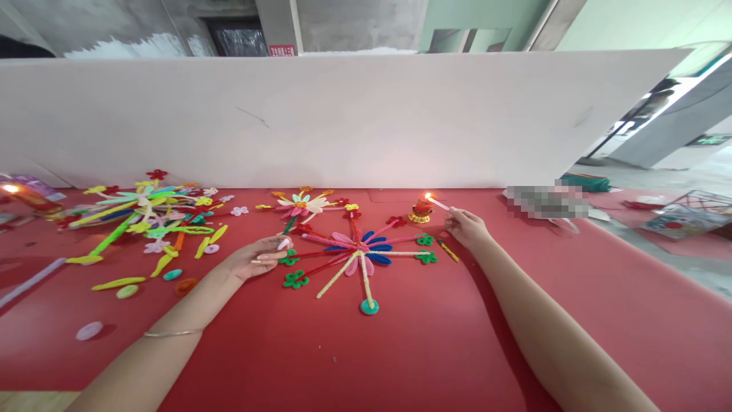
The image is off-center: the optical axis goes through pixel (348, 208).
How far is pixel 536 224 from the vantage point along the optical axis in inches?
17.98

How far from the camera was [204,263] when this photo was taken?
37.3 cm

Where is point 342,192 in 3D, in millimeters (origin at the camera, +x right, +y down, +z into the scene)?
(-18, -67, 586)

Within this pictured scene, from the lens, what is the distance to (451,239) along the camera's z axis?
1.351ft

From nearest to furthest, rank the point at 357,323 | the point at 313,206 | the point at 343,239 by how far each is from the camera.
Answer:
the point at 357,323, the point at 343,239, the point at 313,206

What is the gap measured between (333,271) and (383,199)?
0.316m

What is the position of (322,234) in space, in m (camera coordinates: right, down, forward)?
(-0.059, 0.079, 0.422)

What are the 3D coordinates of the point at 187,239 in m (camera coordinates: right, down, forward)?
(-0.364, 0.092, 0.418)

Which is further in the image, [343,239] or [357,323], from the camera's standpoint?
[343,239]

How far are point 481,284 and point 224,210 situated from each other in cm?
63.5

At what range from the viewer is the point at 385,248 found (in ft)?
1.265

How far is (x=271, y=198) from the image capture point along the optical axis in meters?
0.561

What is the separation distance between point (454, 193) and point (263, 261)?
0.587 metres

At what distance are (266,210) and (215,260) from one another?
0.619ft

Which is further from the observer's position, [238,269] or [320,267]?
[320,267]

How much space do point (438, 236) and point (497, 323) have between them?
207 millimetres

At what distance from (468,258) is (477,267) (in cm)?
2.6

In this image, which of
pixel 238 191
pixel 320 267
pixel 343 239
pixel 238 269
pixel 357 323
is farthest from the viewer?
pixel 238 191

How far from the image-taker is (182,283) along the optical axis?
0.324 metres

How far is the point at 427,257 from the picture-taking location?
366 millimetres

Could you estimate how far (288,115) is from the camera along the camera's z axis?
53.2cm

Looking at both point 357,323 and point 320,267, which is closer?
point 357,323

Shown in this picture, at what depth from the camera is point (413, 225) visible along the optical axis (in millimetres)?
457
